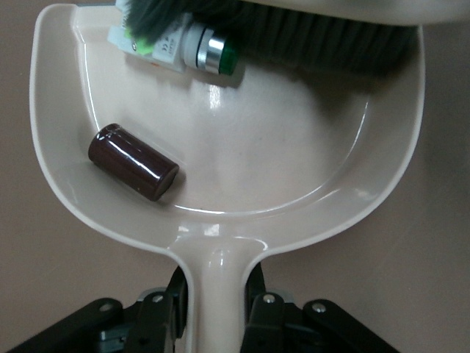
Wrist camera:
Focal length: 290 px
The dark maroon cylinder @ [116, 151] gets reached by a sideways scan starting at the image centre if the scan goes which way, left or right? left
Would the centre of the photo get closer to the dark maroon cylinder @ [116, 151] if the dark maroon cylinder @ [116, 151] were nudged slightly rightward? yes
